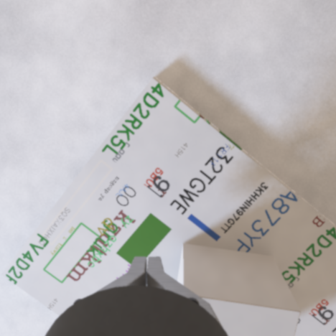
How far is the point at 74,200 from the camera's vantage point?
0.702ft

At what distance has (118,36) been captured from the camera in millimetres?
202

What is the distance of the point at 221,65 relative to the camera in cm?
20.4

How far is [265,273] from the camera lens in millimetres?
195

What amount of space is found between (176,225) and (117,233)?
1.43 inches

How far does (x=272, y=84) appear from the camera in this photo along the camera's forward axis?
0.675 feet

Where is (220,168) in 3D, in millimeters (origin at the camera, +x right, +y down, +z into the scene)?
(30, 0, 206)

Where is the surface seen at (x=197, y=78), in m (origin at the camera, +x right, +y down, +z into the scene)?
(0.016, -0.051, 0.206)

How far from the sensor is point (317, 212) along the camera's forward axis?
21.1cm

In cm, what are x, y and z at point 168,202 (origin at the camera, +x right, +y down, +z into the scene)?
(0.1, 2.0, 21.2)

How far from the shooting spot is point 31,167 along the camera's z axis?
222mm

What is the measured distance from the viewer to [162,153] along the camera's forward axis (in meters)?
0.20

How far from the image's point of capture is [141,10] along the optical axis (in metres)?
0.20
